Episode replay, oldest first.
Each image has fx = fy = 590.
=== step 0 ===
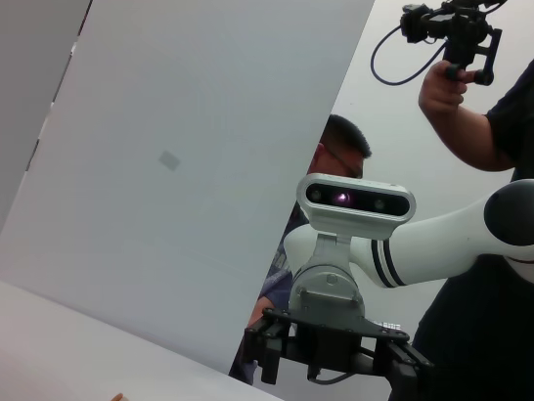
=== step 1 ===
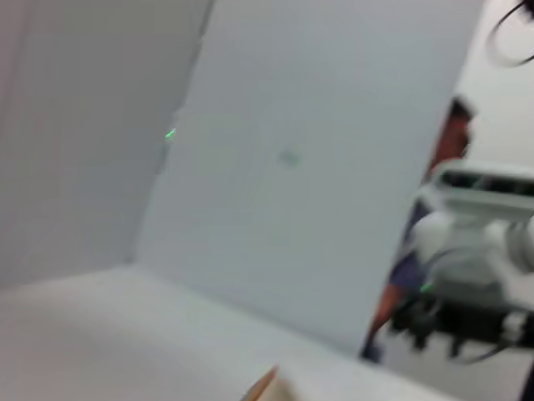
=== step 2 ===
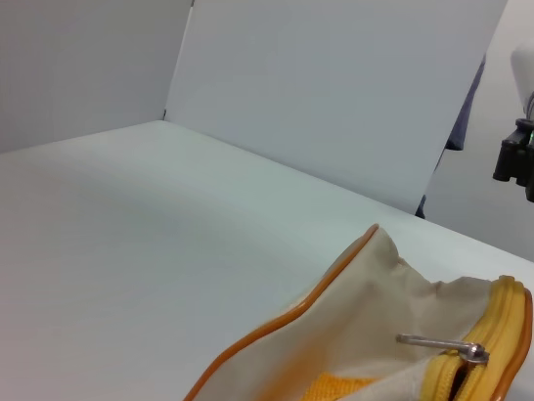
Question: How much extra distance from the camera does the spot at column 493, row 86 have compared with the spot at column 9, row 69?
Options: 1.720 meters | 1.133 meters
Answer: 1.133 meters

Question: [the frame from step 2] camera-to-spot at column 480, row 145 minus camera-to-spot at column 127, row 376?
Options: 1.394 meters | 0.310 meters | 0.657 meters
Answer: 1.394 meters

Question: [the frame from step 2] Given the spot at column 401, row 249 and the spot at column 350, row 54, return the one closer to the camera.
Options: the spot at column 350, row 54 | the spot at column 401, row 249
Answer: the spot at column 401, row 249

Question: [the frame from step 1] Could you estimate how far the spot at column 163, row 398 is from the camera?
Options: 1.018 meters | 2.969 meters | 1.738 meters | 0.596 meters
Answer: 0.596 meters

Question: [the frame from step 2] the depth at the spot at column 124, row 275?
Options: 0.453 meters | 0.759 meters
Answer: 0.453 meters

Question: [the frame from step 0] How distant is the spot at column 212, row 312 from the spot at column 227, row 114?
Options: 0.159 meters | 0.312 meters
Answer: 0.312 meters

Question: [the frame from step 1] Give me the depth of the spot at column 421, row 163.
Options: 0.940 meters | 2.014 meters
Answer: 0.940 meters

